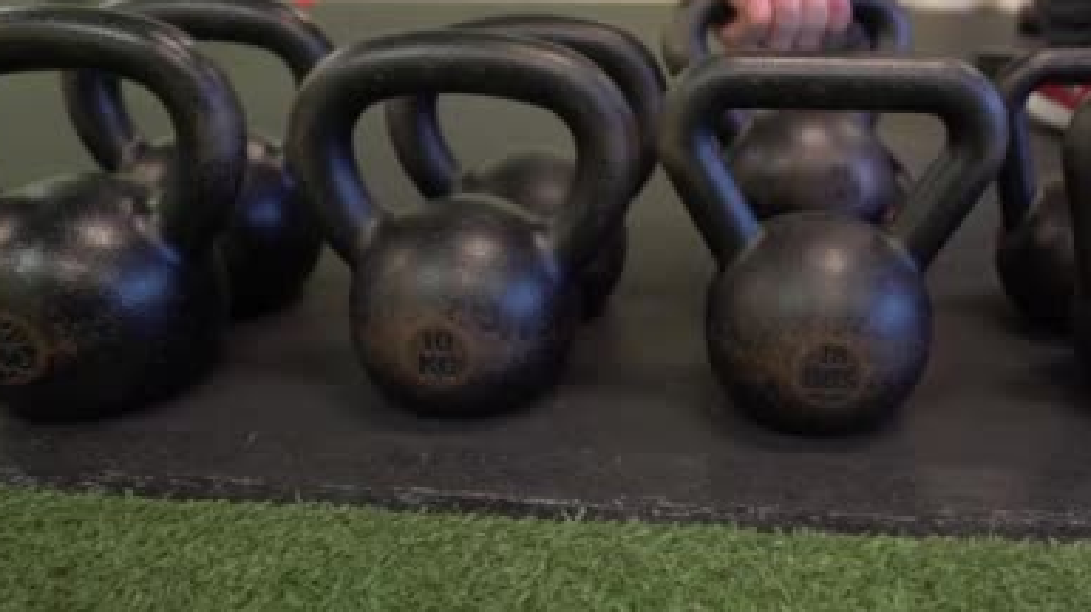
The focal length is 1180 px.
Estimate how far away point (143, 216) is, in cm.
63.9
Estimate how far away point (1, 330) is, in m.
0.601
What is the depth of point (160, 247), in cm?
63.6
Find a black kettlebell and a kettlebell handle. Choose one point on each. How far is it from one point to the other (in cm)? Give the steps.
Black kettlebell: at (77, 236), depth ≈ 61.4 cm
Kettlebell handle: at (55, 49), depth ≈ 59.6 cm
Gap in the image plane ≈ 9.6 cm
Depth gap = 61.4 − 59.6 = 1.8 cm
Distance = √(gap in the image plane² + depth gap²) = √(9.6² + 1.8²) = 9.8 cm
